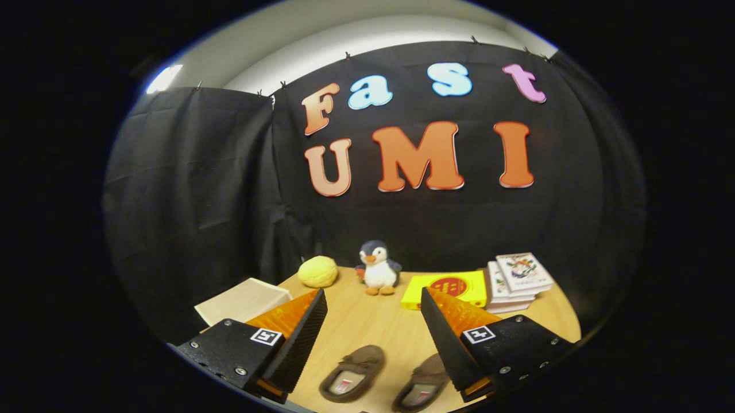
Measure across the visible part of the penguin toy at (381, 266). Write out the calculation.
Physical span: about 12.6 cm
Edge pixels: (363, 275), (394, 261)
Span in the image = sqrt((394 - 363)^2 + (275 - 261)^2) = 34 px
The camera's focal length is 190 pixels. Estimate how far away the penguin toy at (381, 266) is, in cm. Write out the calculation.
Depth = focal length * physical span / span in the image = 190 * 12.6 / 34 = 70.4 cm
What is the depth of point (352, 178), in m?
0.97
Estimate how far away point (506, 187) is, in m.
0.64
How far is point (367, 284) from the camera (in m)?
0.65
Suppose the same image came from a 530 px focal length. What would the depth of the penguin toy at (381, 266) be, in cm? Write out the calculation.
Depth = focal length * physical span / span in the image = 530 * 12.6 / 34 = 196.4 cm
